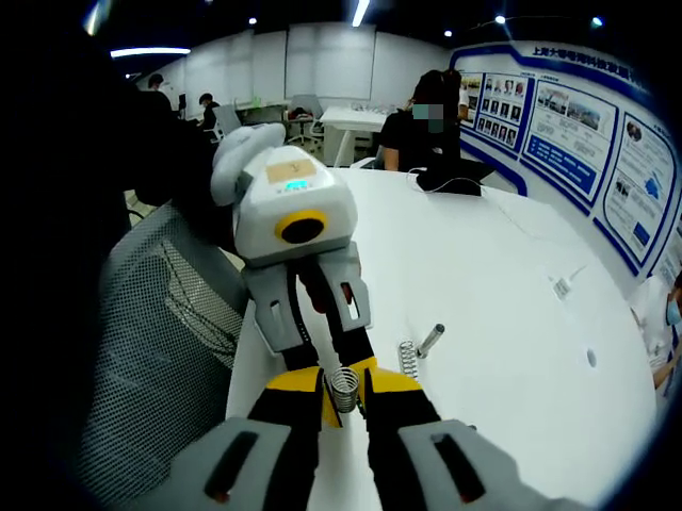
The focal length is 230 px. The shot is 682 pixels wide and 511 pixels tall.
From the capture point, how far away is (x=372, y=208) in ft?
1.57

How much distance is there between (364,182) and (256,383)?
538 mm

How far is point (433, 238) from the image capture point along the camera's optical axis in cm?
40.8

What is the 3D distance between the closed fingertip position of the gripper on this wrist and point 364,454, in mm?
123

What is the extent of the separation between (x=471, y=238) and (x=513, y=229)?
0.651ft

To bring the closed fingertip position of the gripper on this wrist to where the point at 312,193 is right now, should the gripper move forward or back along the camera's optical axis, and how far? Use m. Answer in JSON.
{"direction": "back", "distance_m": 0.024}

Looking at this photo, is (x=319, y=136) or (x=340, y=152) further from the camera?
(x=319, y=136)

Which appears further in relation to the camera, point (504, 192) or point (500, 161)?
point (500, 161)

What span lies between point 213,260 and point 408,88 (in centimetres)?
477.8

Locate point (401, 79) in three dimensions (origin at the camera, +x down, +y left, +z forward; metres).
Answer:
(-3.558, -1.087, 3.155)

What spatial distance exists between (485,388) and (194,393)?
329 millimetres

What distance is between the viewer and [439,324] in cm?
20.3

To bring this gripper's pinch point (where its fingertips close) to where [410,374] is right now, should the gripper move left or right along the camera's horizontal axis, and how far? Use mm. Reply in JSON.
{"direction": "right", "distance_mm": 68}

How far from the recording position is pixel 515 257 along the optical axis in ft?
1.28

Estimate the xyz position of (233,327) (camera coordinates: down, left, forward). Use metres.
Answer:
(0.086, 0.148, 0.265)

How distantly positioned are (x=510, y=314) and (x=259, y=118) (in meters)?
4.76

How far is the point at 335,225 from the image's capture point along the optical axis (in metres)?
0.13

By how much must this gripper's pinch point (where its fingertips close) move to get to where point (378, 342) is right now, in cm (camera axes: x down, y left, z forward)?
(3.1, -3.6, 12.4)

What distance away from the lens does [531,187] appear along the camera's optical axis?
181.5 centimetres

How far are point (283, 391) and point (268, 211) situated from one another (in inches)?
3.06

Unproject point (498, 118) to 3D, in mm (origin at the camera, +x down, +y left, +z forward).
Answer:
(-2001, -2118, 2071)

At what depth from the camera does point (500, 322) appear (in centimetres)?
27.1

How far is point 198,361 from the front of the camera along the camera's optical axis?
0.626 feet

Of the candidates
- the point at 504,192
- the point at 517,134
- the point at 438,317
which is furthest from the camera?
the point at 517,134

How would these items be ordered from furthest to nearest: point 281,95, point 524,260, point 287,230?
1. point 281,95
2. point 524,260
3. point 287,230

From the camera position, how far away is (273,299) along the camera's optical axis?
14.2 centimetres

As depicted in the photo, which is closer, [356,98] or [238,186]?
[238,186]
